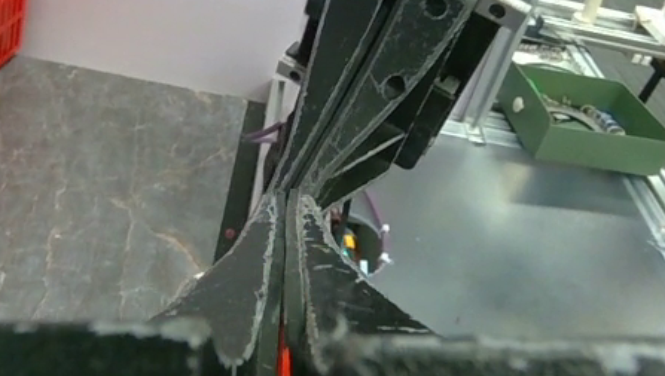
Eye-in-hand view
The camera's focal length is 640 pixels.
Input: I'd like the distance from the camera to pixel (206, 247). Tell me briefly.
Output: Close to 64.8 centimeters.
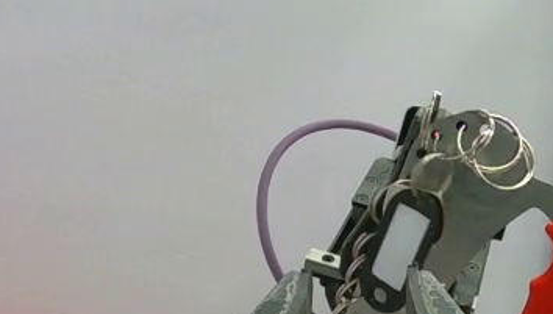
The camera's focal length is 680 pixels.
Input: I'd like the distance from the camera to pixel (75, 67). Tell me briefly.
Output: Close to 86.2 centimeters.
